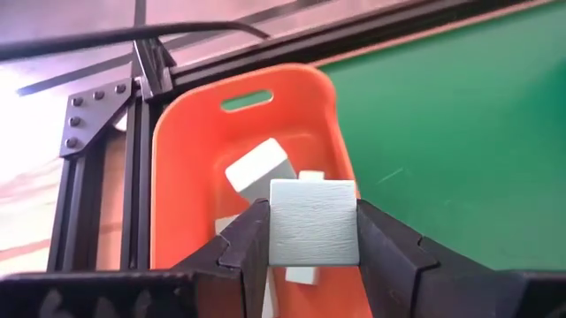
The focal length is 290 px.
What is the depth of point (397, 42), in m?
0.227
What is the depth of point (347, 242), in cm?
9.3
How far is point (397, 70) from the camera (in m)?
0.219
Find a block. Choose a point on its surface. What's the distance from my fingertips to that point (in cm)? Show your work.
Where the fingertips would meet: pixel (312, 211), depth ≈ 11.0 cm
Block: pixel (313, 226), depth ≈ 9.5 cm
Forward = object depth - fingertip depth = 9.5 - 11.0 = -1.5 cm
Right of the fingertips ≈ -0.1 cm
Down from the fingertips ≈ 0.2 cm
Total distance = √(forward² + right² + down²) = √((-1.5)² + (-0.1)² + 0.2²) = 1.5 cm
